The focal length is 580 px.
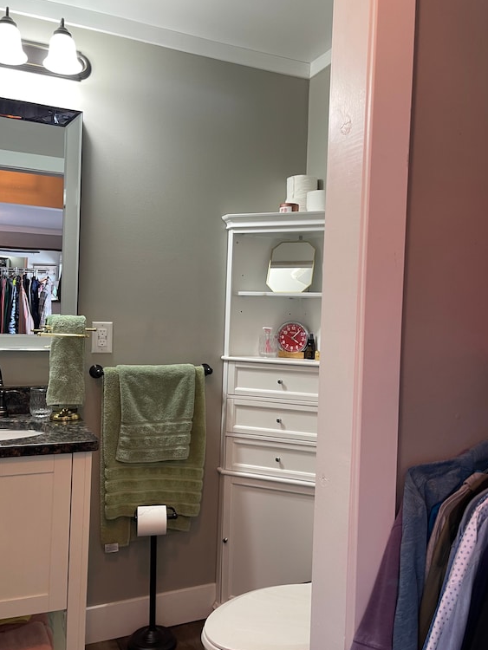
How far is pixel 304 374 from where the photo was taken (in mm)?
2452

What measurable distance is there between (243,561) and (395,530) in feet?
5.39

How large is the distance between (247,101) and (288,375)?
1257 mm

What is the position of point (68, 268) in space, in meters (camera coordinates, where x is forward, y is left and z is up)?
(2.32, 0.70, 0.23)

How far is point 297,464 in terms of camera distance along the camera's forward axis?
2465 millimetres

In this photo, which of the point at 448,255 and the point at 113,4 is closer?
the point at 448,255

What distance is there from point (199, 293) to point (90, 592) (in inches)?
52.3

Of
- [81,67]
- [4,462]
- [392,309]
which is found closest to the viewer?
[392,309]

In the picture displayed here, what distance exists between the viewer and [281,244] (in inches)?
105

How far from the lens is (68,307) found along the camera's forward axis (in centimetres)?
232

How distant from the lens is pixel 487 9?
3.98ft

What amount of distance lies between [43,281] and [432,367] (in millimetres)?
1650

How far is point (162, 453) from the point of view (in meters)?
2.41

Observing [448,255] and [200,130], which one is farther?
[200,130]

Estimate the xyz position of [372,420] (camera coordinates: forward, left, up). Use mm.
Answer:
(1066, -233, -174)

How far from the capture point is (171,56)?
8.22 ft

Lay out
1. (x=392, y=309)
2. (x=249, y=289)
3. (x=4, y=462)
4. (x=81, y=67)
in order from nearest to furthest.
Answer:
(x=392, y=309) < (x=4, y=462) < (x=81, y=67) < (x=249, y=289)

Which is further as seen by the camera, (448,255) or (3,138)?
(3,138)

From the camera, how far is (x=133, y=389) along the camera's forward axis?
236 cm

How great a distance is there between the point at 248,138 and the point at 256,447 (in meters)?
1.39

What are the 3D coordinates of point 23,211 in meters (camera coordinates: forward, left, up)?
(2.28, 0.86, 0.44)

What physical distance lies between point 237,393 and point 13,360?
93cm

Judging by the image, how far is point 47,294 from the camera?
2.30 meters
